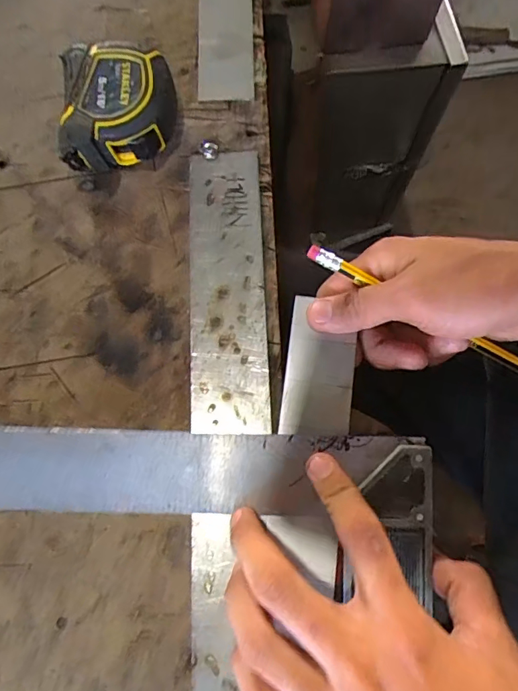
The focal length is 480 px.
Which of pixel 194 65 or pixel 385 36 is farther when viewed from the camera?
pixel 385 36

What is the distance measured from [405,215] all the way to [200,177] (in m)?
0.88

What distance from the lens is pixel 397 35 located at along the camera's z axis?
47.1 cm

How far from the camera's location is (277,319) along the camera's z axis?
28.8 cm

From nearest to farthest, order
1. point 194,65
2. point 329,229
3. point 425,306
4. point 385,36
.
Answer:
point 425,306
point 194,65
point 385,36
point 329,229

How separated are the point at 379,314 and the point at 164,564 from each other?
0.570 ft

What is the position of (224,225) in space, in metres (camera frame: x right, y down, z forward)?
(-0.022, -0.076, 0.304)

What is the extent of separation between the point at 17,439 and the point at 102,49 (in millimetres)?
238

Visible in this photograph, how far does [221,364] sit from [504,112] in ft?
4.29

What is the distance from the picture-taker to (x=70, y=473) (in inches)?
10.13

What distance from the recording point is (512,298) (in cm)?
23.2

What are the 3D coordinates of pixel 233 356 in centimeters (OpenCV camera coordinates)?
(-1.5, 0.6, 28.1)

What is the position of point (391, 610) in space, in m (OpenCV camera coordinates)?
(0.053, 0.107, 0.194)

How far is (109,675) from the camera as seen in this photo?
239mm

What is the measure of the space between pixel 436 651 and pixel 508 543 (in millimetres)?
173

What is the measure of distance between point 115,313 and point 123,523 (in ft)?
0.40

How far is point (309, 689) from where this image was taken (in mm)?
190

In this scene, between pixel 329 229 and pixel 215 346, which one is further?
pixel 329 229

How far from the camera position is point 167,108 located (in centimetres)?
28.9

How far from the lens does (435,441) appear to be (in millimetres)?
371

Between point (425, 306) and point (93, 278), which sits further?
point (93, 278)

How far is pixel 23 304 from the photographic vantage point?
29.3 centimetres

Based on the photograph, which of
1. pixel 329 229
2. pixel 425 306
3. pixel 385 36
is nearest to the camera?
pixel 425 306
